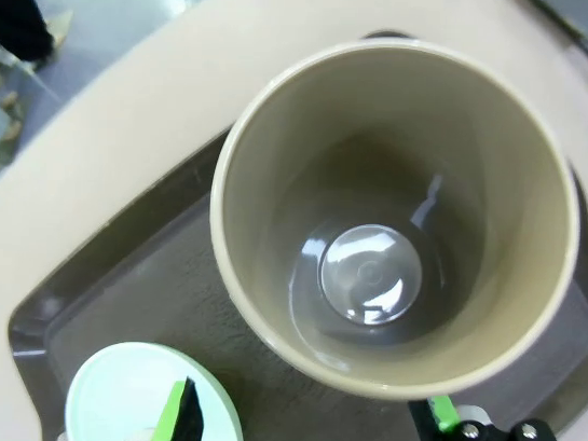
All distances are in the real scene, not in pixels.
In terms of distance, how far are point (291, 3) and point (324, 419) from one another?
317 millimetres

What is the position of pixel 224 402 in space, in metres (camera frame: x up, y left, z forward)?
(-0.093, 0.035, 0.183)

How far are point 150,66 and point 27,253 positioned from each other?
18.0 centimetres

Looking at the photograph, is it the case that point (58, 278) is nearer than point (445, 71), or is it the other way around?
point (445, 71)

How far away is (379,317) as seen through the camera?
0.201 m

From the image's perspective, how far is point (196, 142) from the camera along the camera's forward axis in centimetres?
26.6

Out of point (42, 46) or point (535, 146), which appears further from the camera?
point (42, 46)

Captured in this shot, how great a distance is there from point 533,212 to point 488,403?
0.162m

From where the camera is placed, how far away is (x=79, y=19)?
1403mm

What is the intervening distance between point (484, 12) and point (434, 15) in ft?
0.172

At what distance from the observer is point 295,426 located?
213mm

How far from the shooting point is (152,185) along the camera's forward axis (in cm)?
24.7

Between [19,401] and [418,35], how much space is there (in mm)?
431

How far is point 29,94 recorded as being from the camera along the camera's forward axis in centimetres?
132.2

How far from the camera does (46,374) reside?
23.0cm

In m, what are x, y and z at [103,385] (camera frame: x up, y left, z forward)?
(-0.100, 0.116, 0.204)

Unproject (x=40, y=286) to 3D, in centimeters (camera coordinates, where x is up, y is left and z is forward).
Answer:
(-4.5, 18.2, 23.7)

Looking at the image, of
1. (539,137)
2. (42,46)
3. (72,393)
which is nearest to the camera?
(539,137)

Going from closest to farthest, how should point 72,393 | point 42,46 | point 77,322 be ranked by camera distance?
point 72,393 < point 77,322 < point 42,46

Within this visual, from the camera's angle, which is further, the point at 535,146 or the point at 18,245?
the point at 18,245

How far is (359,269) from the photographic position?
20.8 cm

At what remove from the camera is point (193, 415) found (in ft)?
0.373

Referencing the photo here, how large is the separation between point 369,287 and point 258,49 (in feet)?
0.661
